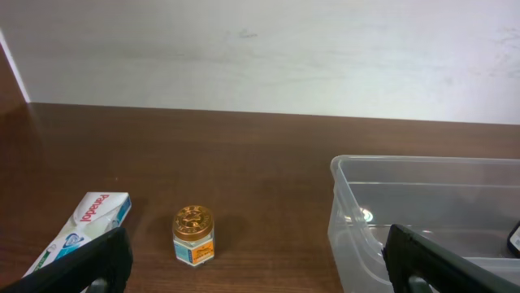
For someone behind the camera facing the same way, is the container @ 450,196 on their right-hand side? yes
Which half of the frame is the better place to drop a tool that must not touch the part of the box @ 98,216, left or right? right
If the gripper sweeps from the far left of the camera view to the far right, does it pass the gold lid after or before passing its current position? before
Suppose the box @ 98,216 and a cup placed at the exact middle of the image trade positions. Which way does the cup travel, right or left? left
